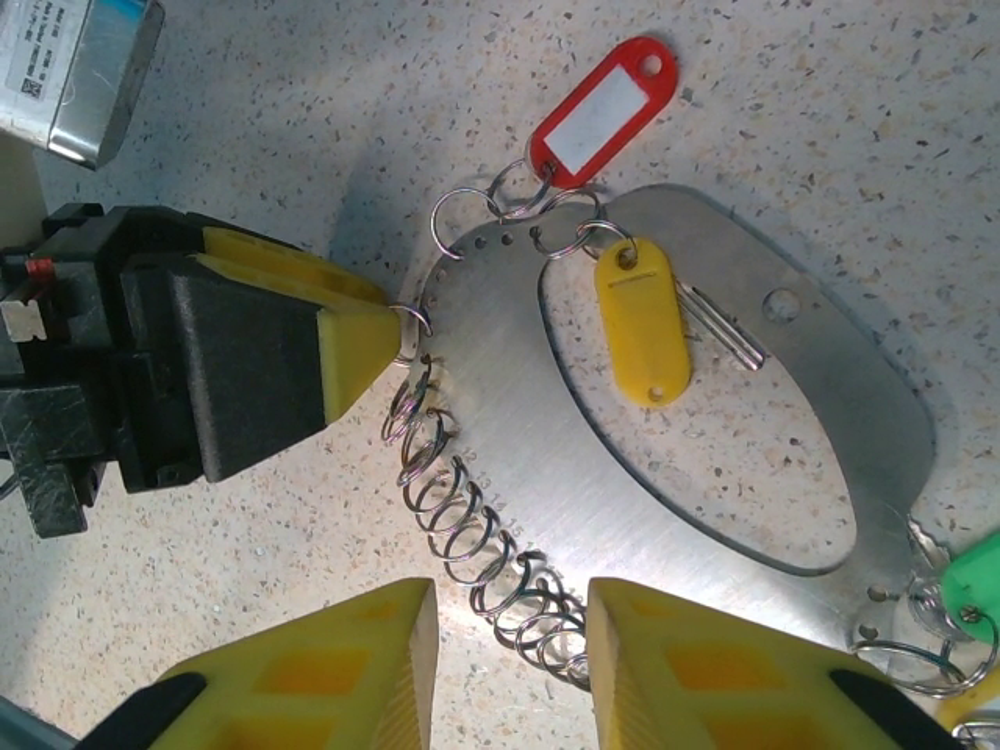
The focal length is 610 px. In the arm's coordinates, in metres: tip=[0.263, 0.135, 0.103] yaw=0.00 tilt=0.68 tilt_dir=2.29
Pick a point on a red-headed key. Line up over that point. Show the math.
Red-headed key: at (633, 82)
Where the gripper would land: (664, 509)
Offset right in the picture ≈ -0.004 m
Offset up in the picture ≈ 0.123 m
Picture right, in the arm's axes = (cos(yaw), sin(yaw)) = (cos(0.00), sin(0.00)) = (1.000, 0.000)
Picture up, in the arm's axes = (-sin(yaw), cos(yaw)) = (0.000, 1.000)
Move = offset right × picture right + offset up × picture up = -0.004 × (1.000, 0.000) + 0.123 × (0.000, 1.000) = (-0.004, 0.123) m
Target = tip + move = (0.263, 0.135) + (-0.004, 0.123) = (0.259, 0.258) m
Length of the move = √((-0.004)² + 0.123²) = 0.123 m
Already lined up (within 0.02 m)? 0.123 ≥ 0.02, so no
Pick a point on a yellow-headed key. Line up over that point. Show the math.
Yellow-headed key: at (633, 277)
Where the gripper would land: (664, 509)
Offset right in the picture ≈ -0.006 m
Offset up in the picture ≈ 0.066 m
Picture right, in the arm's axes = (cos(yaw), sin(yaw)) = (cos(0.00), sin(0.00)) = (1.000, 0.000)
Picture up, in the arm's axes = (-sin(yaw), cos(yaw)) = (0.000, 1.000)
Move = offset right × picture right + offset up × picture up = -0.006 × (1.000, 0.000) + 0.066 × (0.000, 1.000) = (-0.006, 0.066) m
Target = tip + move = (0.263, 0.135) + (-0.006, 0.066) = (0.257, 0.201) m
Length of the move = √((-0.006)² + 0.066²) = 0.066 m
Already lined up (within 0.02 m)? 0.066 ≥ 0.02, so no
